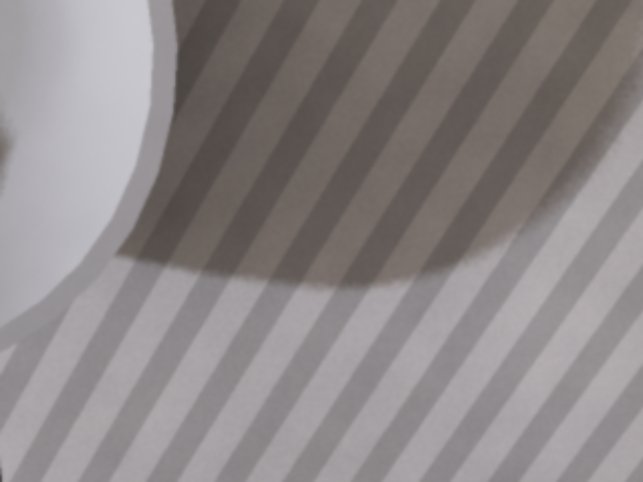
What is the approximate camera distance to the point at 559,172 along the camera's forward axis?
13.9 cm

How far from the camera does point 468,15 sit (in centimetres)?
13.2

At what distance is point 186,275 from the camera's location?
15.0 cm

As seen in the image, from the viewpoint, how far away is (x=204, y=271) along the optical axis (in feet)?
0.489

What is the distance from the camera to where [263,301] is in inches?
5.91

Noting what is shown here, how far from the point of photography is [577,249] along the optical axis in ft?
0.469

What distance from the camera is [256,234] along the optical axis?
0.146 meters

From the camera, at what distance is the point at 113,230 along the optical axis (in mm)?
118
